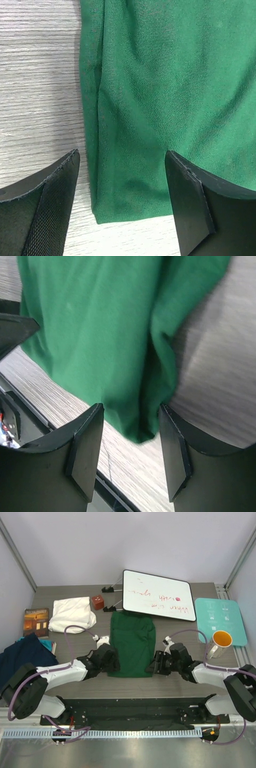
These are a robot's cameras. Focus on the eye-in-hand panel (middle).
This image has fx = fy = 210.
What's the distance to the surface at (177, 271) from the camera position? roughly 10.9 centimetres
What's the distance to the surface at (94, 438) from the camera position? roughly 11.6 centimetres
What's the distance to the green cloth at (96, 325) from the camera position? roughly 13.7 centimetres
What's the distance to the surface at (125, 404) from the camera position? roughly 14.3 centimetres
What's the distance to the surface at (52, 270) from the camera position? roughly 18.0 centimetres
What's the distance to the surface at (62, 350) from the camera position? roughly 19.5 centimetres
